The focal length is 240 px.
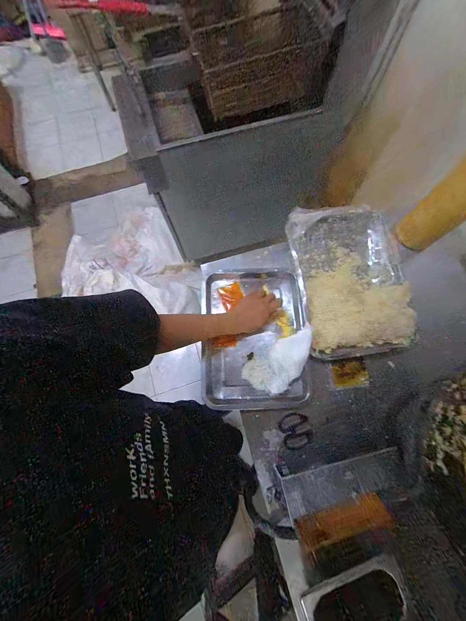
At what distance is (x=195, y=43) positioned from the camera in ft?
2.100

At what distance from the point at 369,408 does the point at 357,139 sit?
1.133 metres

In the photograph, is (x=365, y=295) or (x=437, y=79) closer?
(x=365, y=295)

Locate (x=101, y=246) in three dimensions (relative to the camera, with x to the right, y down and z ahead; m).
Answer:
(-0.867, -0.422, 1.597)

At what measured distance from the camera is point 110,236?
1630 millimetres

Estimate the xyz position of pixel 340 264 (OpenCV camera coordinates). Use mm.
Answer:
(290, -124, 656)

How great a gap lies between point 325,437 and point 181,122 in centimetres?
112.4

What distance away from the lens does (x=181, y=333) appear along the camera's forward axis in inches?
19.98

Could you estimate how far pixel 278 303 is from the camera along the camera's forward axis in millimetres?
605

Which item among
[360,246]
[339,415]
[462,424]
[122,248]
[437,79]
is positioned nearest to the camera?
[462,424]

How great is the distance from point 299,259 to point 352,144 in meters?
0.830

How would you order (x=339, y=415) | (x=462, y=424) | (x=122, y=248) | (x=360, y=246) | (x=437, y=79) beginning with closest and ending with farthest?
1. (x=462, y=424)
2. (x=339, y=415)
3. (x=360, y=246)
4. (x=437, y=79)
5. (x=122, y=248)

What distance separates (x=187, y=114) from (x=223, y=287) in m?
0.699

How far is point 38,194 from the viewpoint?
193.1cm

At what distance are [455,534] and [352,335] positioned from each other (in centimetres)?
36.5

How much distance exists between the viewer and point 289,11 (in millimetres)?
592

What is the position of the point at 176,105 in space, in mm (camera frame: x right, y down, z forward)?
(-199, -722, 853)

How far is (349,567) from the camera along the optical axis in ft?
1.387

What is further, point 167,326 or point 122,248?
point 122,248

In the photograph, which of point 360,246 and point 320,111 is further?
point 320,111

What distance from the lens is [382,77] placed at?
2.900ft

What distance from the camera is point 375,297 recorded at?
61.3 cm

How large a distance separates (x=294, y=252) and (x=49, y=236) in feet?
7.225
